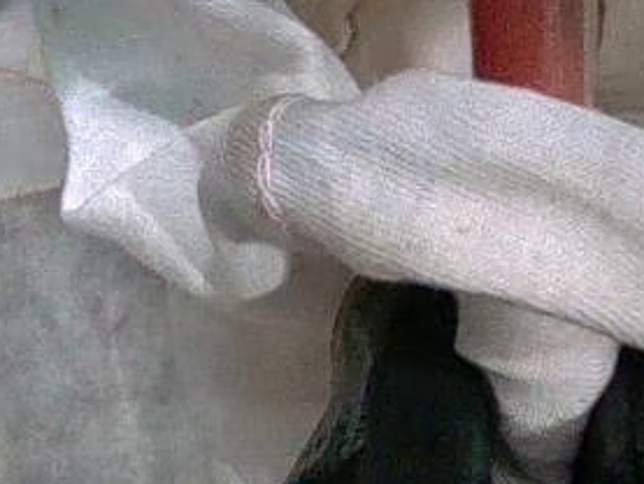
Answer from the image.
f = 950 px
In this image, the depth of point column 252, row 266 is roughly 10.4cm.
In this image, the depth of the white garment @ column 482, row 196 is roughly 6.5cm.
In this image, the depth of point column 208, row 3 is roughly 11.3cm.
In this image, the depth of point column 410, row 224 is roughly 6.5cm.
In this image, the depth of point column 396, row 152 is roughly 6.7cm.
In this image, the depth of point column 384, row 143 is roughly 6.8cm.
